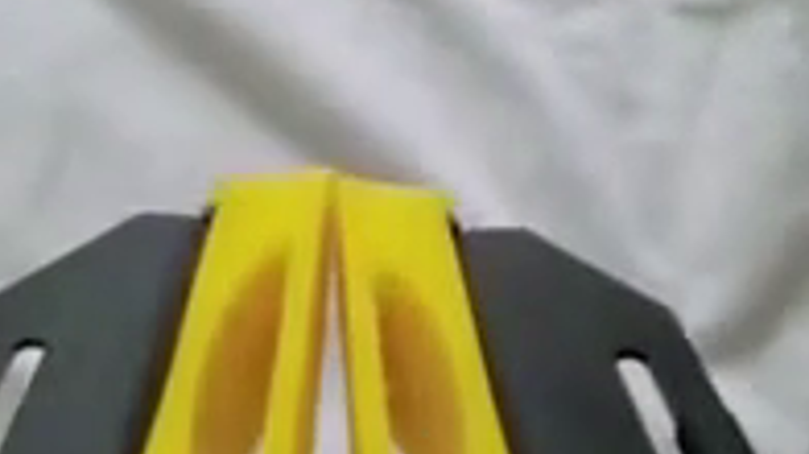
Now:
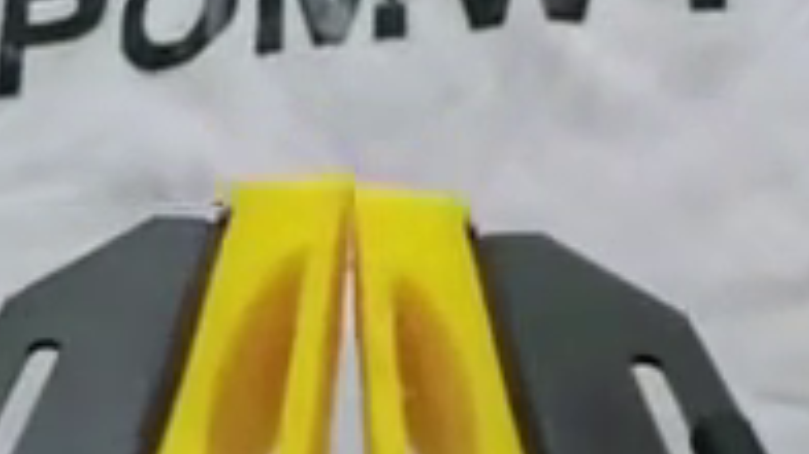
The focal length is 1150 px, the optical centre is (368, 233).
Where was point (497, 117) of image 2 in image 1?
out of view
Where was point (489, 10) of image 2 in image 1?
out of view
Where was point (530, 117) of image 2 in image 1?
out of view
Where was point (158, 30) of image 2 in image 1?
out of view
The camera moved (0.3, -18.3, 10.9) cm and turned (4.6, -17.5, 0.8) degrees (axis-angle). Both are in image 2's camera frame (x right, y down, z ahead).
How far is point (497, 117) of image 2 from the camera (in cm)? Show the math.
Match in image 1: out of view, so can't triangulate
Depth ≈ 35.8 cm
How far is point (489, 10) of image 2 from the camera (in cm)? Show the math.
Match in image 1: out of view, so can't triangulate
Depth ≈ 37.0 cm
